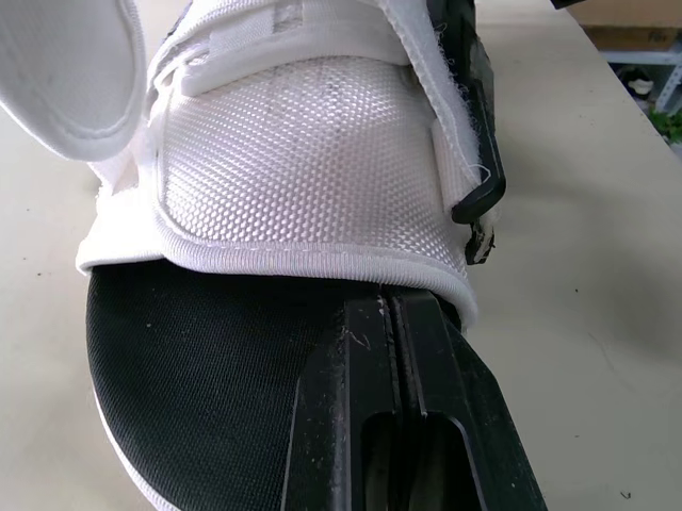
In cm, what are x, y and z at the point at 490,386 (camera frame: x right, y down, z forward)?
(2.0, 1.8, 5.8)

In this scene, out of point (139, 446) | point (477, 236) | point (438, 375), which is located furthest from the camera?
point (477, 236)

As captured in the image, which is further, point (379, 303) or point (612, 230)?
point (612, 230)

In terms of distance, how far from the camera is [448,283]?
0.280 ft

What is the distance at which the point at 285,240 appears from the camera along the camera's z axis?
82 mm

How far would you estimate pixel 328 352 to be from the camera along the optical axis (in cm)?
6.3

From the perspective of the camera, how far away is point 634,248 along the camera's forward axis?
132 millimetres

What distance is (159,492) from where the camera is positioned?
0.080 metres

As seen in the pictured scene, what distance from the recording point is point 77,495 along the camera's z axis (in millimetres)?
83

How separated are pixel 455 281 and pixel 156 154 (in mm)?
76

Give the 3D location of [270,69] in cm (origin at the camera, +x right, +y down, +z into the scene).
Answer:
(-1.8, -4.5, 10.2)

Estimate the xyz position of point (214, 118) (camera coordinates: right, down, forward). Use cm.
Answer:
(-3.1, -3.3, 10.1)

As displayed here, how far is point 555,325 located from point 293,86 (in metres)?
0.092

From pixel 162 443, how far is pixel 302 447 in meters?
0.041

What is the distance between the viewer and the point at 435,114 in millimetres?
97

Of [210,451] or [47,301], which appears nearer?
[210,451]

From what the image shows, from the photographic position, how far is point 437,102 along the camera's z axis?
9.2 cm

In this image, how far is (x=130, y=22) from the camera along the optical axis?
9.7 centimetres

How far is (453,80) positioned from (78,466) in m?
0.116

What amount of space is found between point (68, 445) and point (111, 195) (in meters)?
0.059

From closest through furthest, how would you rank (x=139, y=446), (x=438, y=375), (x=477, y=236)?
1. (x=438, y=375)
2. (x=139, y=446)
3. (x=477, y=236)

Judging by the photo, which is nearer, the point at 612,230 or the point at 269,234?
the point at 269,234
